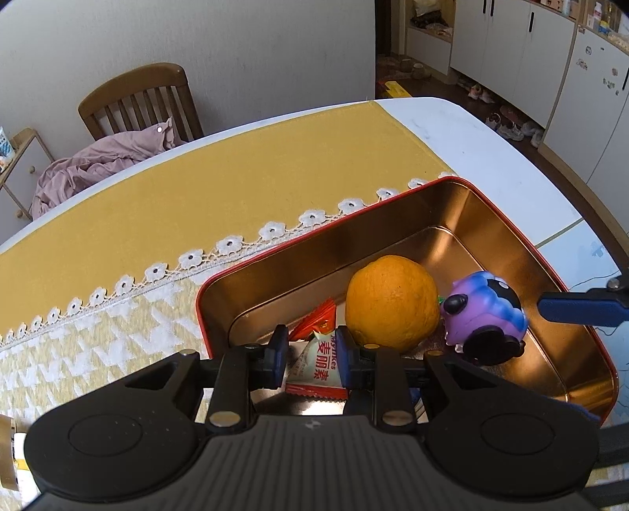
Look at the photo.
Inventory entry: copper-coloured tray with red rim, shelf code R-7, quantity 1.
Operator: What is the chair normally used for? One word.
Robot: Sitting
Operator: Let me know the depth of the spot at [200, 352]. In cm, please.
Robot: The depth is 18.7 cm.
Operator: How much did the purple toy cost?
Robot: Can't tell from the photo
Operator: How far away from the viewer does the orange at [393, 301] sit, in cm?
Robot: Its depth is about 13.5 cm.
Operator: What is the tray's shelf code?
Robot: R-7
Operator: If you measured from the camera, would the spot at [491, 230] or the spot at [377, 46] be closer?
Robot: Looks like the spot at [491, 230].
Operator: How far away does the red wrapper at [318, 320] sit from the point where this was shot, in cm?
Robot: The red wrapper at [318, 320] sits about 15.5 cm away.
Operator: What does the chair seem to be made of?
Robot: Brown wood
